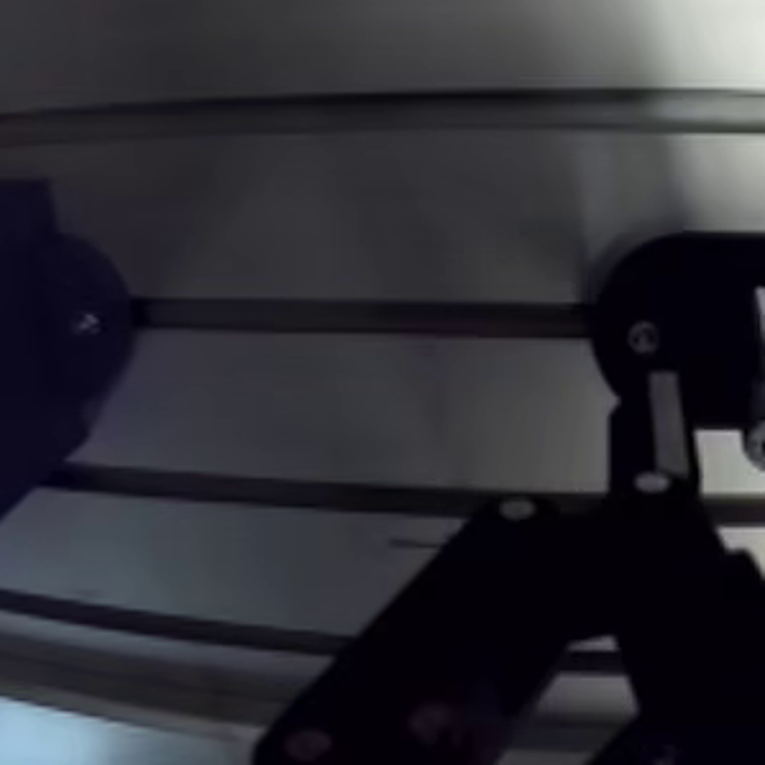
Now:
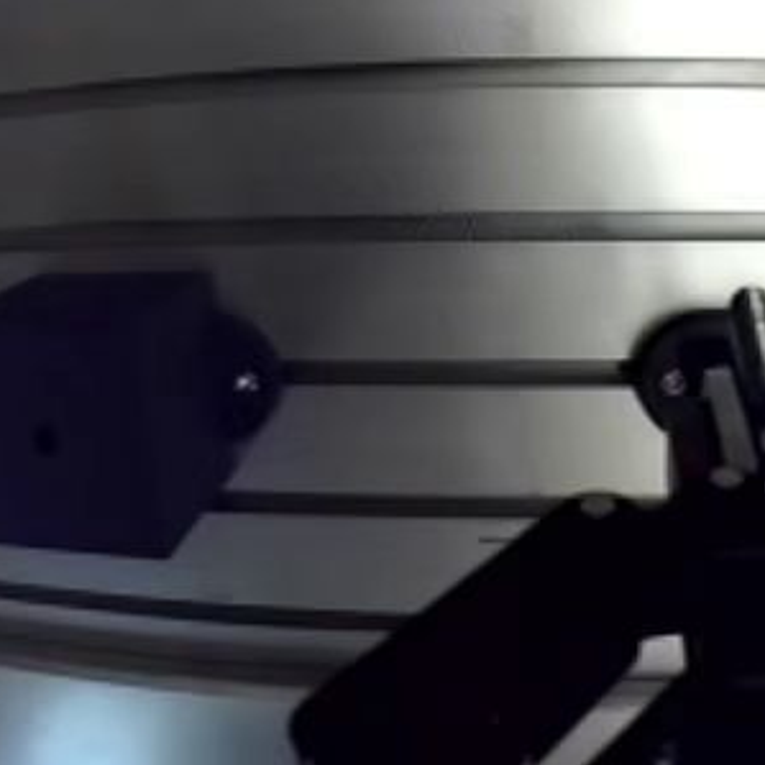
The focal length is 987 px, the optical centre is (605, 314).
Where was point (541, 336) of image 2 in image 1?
[470, 267]
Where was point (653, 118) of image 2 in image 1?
out of view
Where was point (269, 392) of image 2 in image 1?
[120, 338]
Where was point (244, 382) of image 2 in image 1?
[86, 324]
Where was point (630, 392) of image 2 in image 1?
[585, 347]
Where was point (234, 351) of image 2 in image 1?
[69, 285]
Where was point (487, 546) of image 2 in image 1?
[405, 552]
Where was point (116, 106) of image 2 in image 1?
out of view
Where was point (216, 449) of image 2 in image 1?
[61, 409]
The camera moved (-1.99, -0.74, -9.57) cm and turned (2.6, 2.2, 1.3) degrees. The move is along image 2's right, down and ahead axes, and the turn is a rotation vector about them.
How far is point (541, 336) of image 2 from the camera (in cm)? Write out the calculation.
In image 1: (470, 267)
Lens distortion: small
Corrected for the turn = (470, 267) rotated by (-2.6, -2.2, -1.3) degrees = (431, 315)
Shift in x = 431 - 541 = -110 px
Pixels from centre = 431 - 605 = -174 px
Depth = (focal length × move right - pixels from centre × move ahead) / shift = (987 × (-1.99) - (-174) × (-9.57)) / (-110) = (-1964.13 - 1665.18) / (-110) = -3629.31 / (-110) = 33.0 cm
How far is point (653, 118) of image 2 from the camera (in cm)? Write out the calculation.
In image 1: out of view, so can't triangulate
Depth ≈ 30.9 cm
